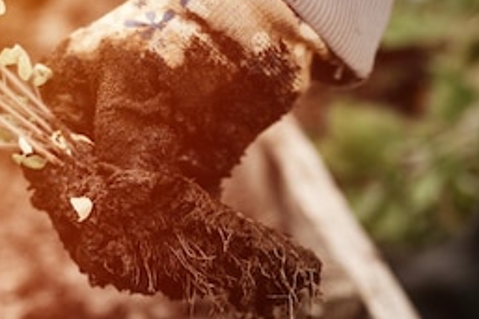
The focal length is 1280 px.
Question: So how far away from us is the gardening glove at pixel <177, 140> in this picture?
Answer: I'd say 52.7 cm.

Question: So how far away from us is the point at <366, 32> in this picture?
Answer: I'd say 53.8 cm.

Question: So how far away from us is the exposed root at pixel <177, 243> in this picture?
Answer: I'd say 51.3 cm.

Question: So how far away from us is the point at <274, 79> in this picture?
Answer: I'd say 51.8 cm.

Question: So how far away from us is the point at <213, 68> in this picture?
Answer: I'd say 50.9 cm.

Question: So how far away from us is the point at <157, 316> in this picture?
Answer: I'd say 79.3 cm.

